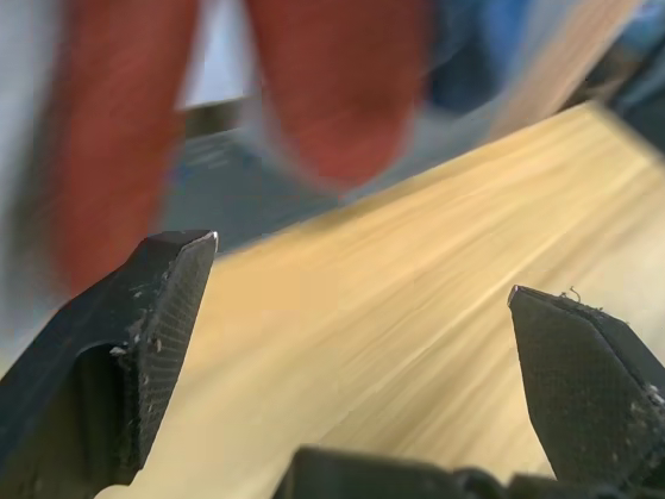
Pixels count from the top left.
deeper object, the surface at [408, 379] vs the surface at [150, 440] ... the surface at [408, 379]
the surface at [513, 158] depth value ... 478 millimetres
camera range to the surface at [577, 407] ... 80 millimetres
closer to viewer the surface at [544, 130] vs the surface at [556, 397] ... the surface at [556, 397]
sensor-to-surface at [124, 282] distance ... 71 millimetres
